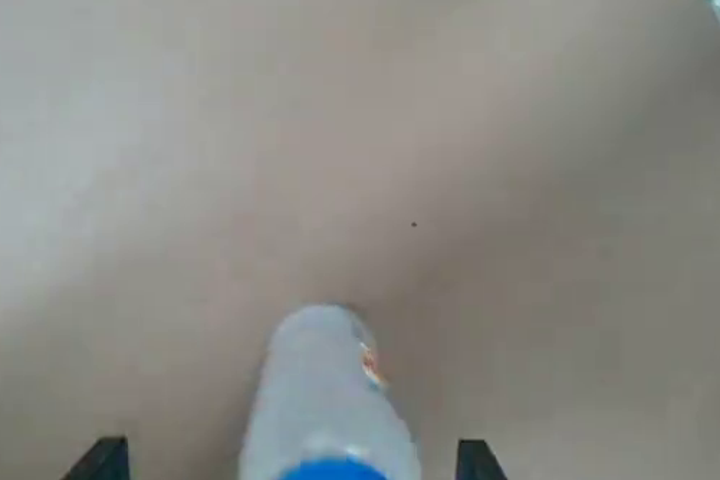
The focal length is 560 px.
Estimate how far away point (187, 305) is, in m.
0.452
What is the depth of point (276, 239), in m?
0.450
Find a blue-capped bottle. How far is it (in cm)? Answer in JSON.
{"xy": [331, 474], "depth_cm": 20.4}
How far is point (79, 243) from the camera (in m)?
0.441
